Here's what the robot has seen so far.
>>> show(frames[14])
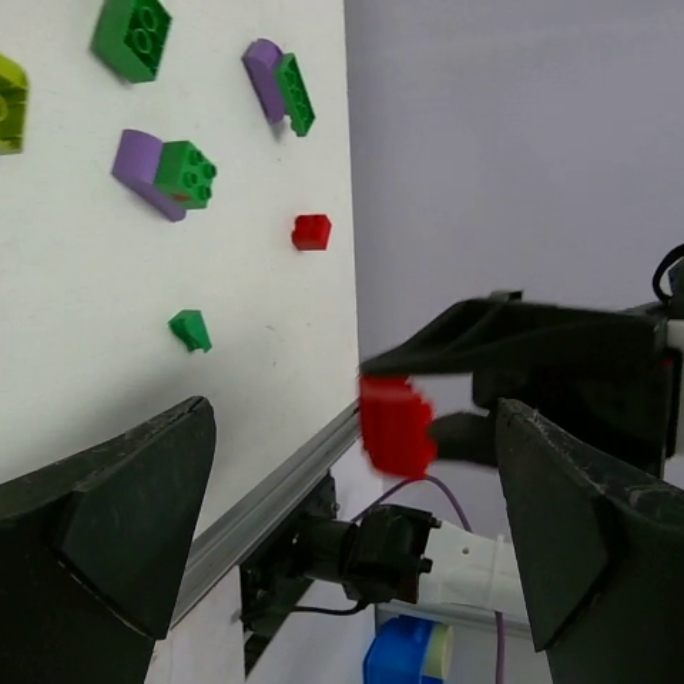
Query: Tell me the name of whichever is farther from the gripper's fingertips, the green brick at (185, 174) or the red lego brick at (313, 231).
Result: The red lego brick
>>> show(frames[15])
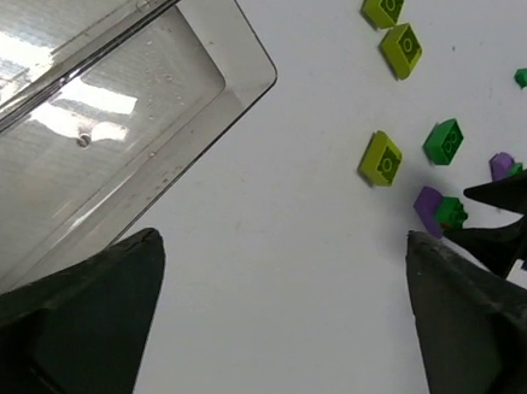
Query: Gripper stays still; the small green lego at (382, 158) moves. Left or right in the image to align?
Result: Left
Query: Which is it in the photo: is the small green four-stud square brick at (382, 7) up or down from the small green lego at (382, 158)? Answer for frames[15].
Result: Up
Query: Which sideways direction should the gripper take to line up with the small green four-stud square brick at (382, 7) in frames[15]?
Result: Right
